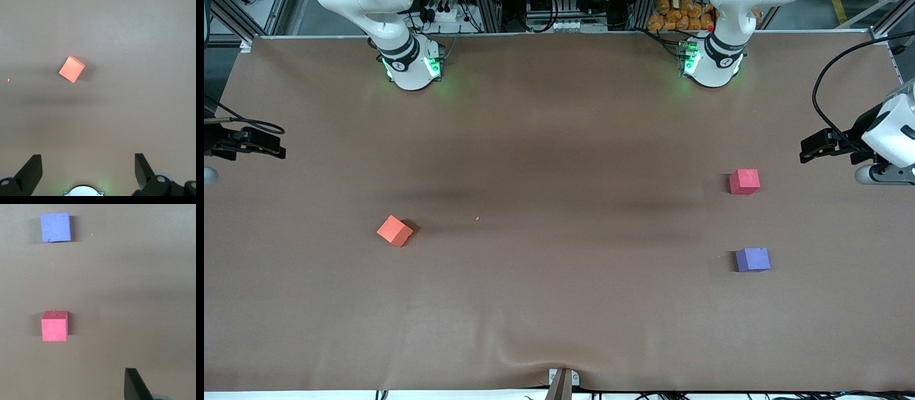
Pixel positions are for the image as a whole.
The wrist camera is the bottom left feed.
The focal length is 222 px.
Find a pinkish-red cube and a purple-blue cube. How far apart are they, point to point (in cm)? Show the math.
Pinkish-red cube: at (54, 326), depth ~ 54.4 cm
Purple-blue cube: at (56, 227), depth ~ 48.3 cm
Offset in the image plane ~ 22.4 cm
Depth offset = 54.4 - 48.3 = 6.1 cm
Total distance = sqrt(offset in the image plane**2 + depth offset**2) = sqrt(22.4**2 + 6.1**2) = 23.2 cm
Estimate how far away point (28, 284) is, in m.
0.579
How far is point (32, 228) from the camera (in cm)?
54.1
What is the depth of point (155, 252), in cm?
54.7
